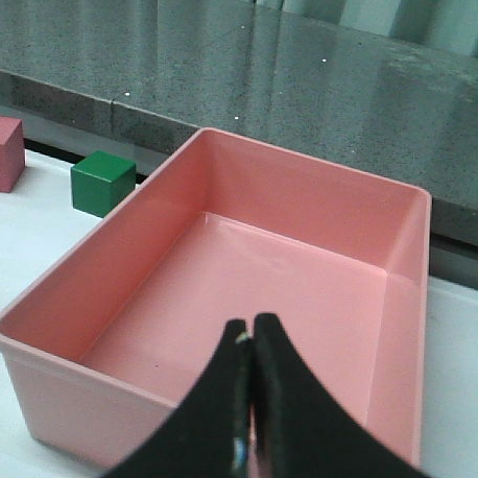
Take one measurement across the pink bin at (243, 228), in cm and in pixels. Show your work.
Actual size: about 26.9 cm
Edges: (18, 297), (425, 297)
Size in pixels = 425 - 18 = 407 px
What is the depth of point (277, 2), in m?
1.075
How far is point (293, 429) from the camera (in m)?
0.071
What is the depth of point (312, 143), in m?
0.563
